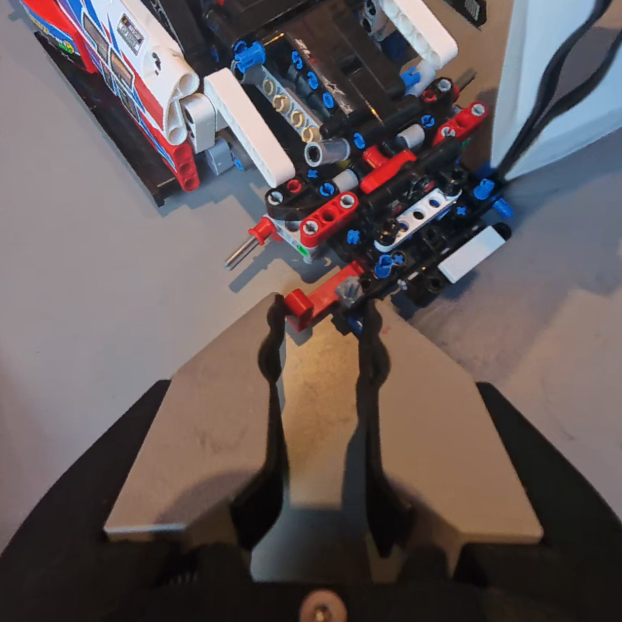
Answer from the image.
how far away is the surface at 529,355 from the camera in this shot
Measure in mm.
about 151 millimetres
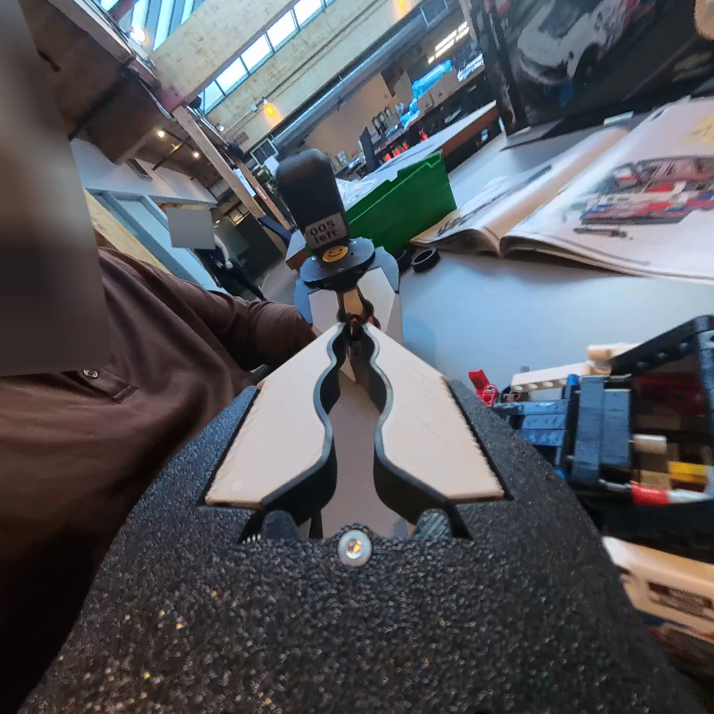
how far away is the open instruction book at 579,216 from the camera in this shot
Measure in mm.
about 271 millimetres
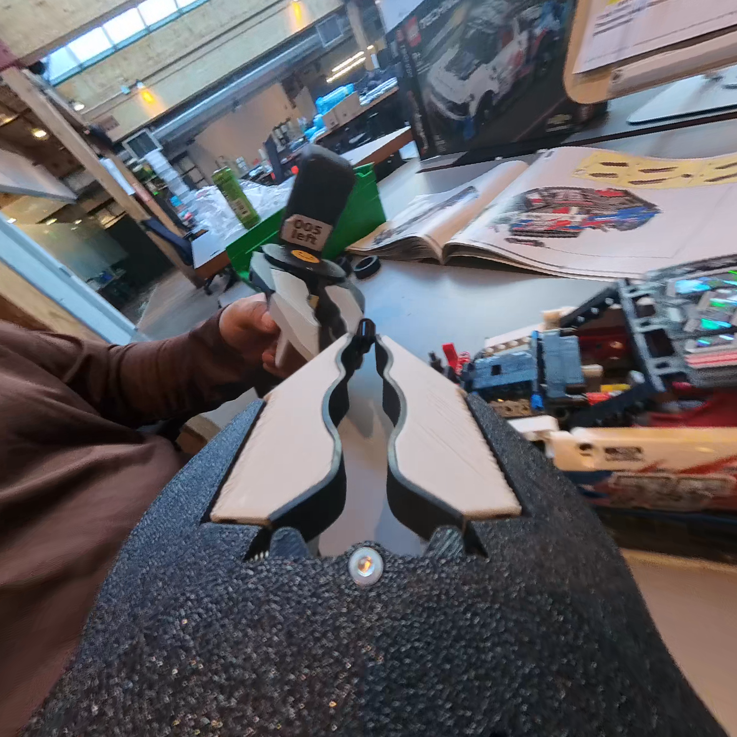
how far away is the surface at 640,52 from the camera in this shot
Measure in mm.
about 342 millimetres
